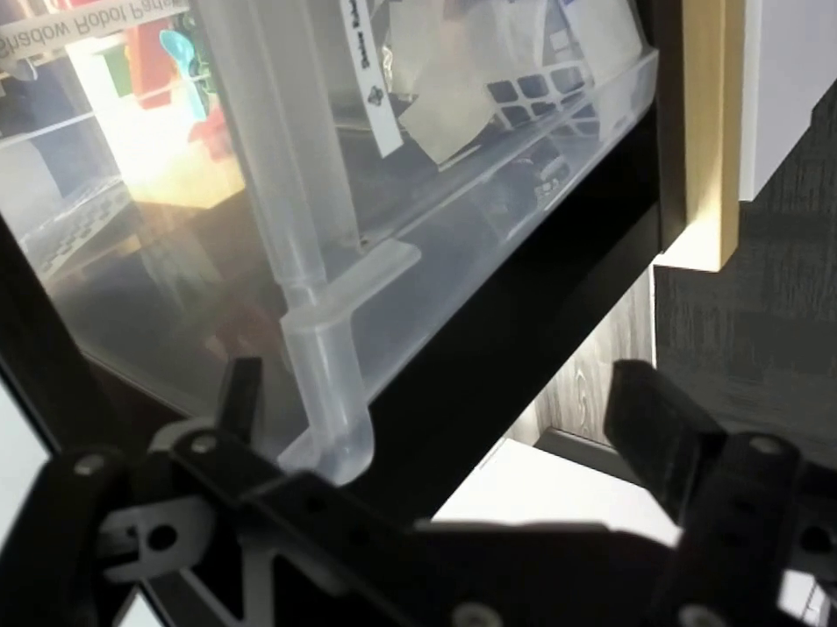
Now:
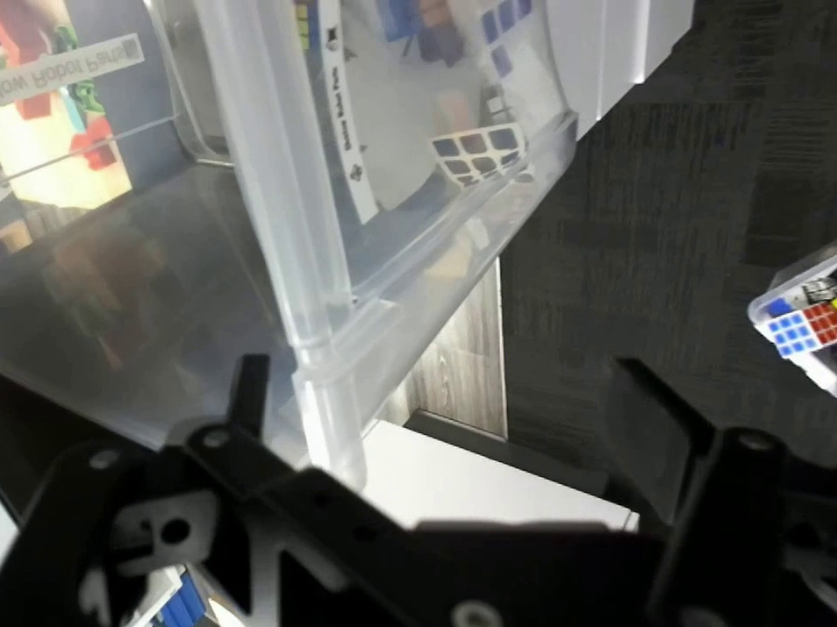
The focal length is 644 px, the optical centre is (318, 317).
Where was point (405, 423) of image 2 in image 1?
[535, 442]
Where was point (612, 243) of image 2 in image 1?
[804, 236]
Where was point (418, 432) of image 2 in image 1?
[548, 452]
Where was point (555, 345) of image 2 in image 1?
[723, 358]
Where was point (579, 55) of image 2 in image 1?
out of view
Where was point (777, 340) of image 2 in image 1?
out of view
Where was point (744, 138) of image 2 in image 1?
out of view
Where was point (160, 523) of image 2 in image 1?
on the gripper
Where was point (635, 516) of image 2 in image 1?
hidden
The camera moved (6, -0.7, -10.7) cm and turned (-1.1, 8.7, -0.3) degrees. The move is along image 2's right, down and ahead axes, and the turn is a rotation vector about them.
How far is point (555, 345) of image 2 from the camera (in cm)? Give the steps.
Same point in image 1: (723, 358)
Lens distortion: small
Corrected for the turn = (723, 358) rotated by (1.1, -8.7, 0.3) degrees = (597, 345)
Parallax in x = 597 - 555 = 42 px
Pixels from centre = 597 - 318 = 279 px
Depth = (focal length * move right - pixels from centre * move ahead) / parallax = (644 * 6 - 279 * (-10.7)) / 42 = (3864 - (-2985.3)) / 42 = 6849.3 / 42 = 163.1 cm
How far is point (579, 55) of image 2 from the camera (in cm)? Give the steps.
Same point in image 1: out of view, so can't triangulate
Estimated depth ≈ 66.3 cm
